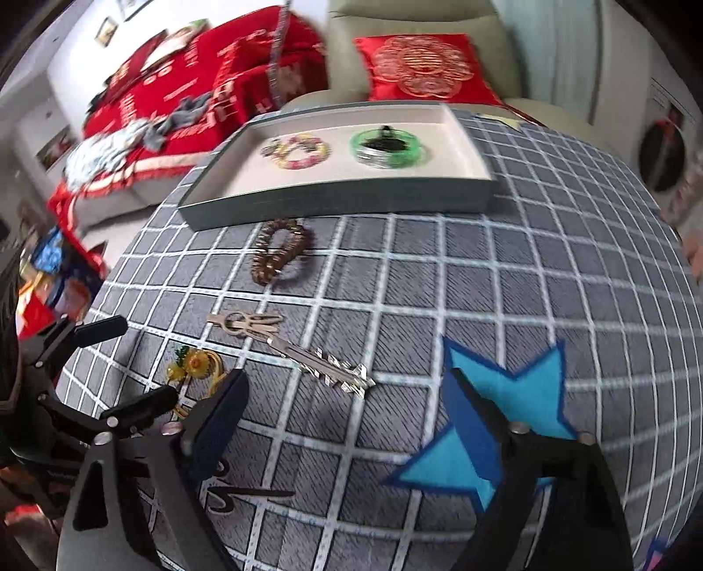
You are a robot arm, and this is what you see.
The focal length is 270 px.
The surface at <546, 376> lies at roughly 12.4 cm from the camera.
The distance from the camera to the surface at <345, 329> is 16.4 cm.
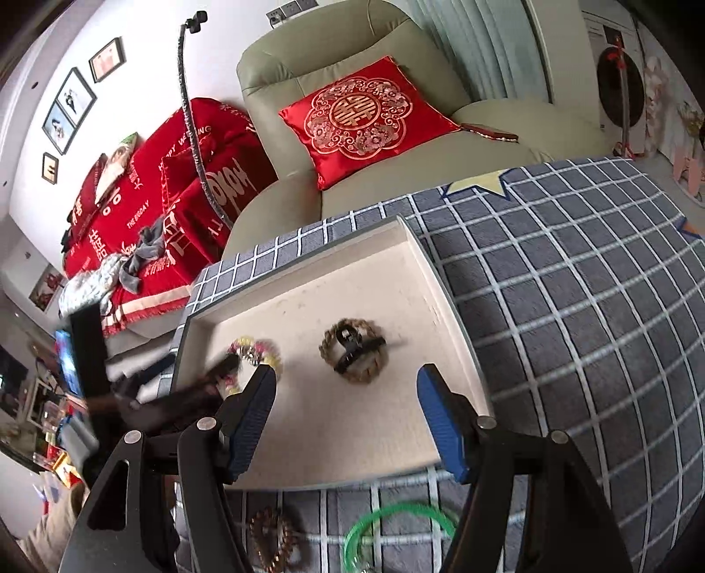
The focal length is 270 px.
The surface at <395, 266> lies at roughly 25.9 cm from the camera.
The distance from the camera to the surface at <334, 408> is 19.7 cm.
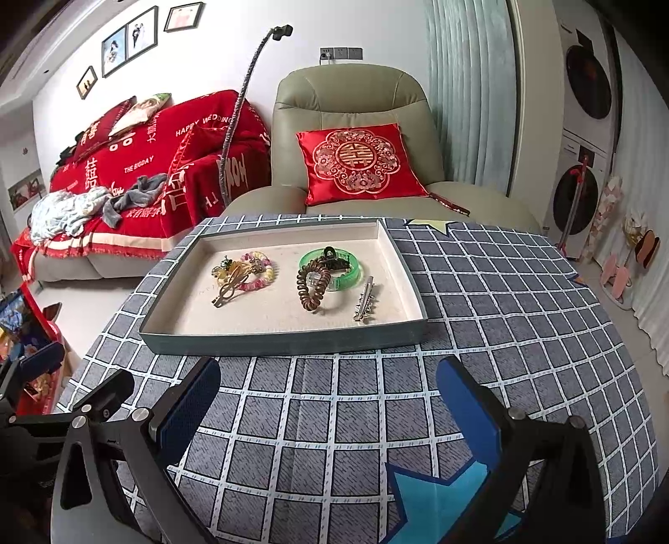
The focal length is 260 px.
The surface at <412, 96> lies at roughly 92.5 cm from the camera.
The distance from the camera to the surface at <160, 410> is 6.5 cm.
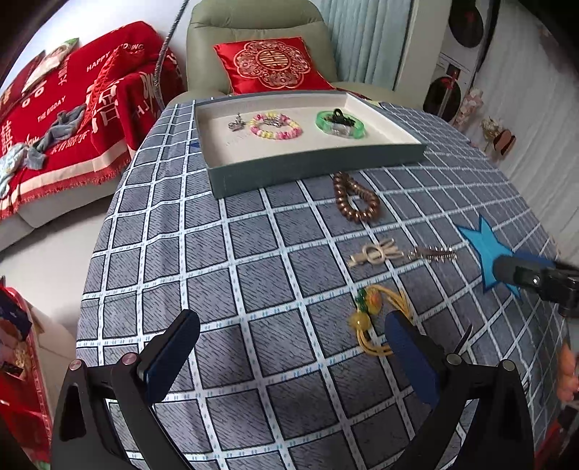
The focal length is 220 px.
The surface at <167, 389> lies at roughly 6.5 cm from the camera.
The distance from the camera to the surface at <295, 233> is 18.1 cm.
